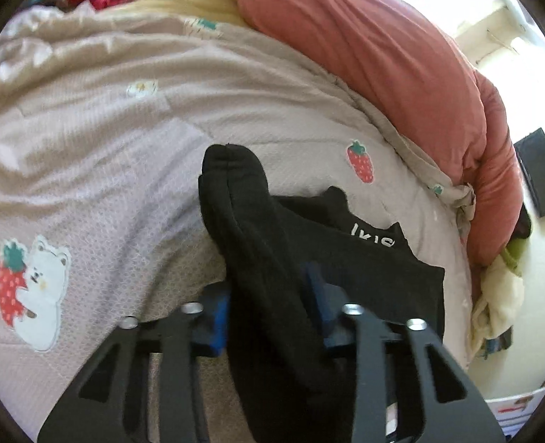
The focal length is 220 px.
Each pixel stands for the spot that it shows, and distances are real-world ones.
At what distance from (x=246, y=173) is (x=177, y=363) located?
105 millimetres

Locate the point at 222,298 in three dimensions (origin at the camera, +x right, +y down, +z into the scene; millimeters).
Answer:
(-22, 34, 90)

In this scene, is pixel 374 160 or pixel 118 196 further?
pixel 374 160

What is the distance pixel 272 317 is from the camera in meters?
0.097

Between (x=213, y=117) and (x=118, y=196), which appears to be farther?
(x=213, y=117)

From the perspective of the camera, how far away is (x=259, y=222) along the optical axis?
119 mm

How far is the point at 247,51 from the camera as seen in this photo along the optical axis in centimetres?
23.8

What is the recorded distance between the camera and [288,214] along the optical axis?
0.191 m

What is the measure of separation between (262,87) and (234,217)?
20.1cm

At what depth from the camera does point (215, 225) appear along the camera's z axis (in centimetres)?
11.5

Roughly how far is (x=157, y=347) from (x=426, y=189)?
0.541 meters

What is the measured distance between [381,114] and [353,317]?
39.7cm

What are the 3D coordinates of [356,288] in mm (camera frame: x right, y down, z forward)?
(85, 68, 201)

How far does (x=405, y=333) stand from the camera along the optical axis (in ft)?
0.207

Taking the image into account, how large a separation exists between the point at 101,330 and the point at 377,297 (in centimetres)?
25.7

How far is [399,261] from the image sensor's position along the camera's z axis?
251 mm

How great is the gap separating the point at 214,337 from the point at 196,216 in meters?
0.112

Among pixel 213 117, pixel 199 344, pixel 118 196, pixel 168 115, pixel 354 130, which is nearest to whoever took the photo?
pixel 199 344

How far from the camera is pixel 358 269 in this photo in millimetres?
211

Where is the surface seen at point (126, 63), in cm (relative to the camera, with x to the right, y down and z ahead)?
(-16.0, -17.1, 14.8)

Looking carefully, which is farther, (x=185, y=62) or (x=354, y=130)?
(x=354, y=130)

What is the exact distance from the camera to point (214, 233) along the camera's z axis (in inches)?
4.59

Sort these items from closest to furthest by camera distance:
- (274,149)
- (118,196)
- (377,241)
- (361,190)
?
(118,196) → (274,149) → (377,241) → (361,190)
